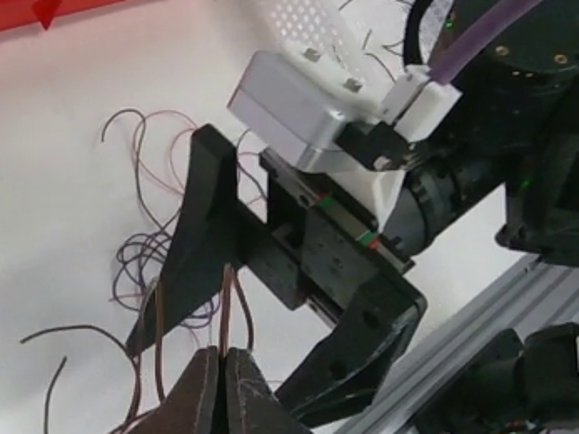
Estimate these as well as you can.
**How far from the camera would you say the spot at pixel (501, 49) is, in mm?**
256

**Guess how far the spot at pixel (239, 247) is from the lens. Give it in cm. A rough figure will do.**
34

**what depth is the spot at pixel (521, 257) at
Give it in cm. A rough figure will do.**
83

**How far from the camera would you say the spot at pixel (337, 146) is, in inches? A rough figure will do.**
9

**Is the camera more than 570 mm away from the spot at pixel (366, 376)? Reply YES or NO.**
NO

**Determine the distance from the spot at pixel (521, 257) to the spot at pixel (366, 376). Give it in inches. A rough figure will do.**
24

